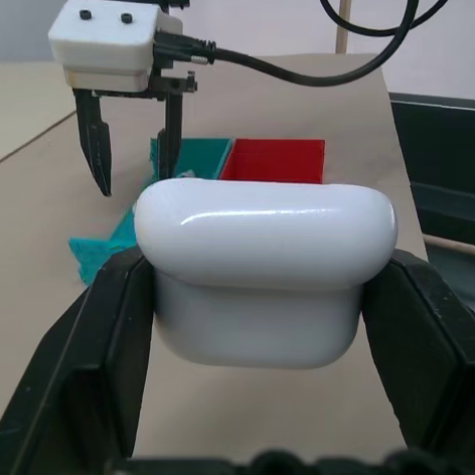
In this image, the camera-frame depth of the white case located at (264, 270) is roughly 7.4 cm.
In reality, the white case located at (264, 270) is 4.2 cm wide.
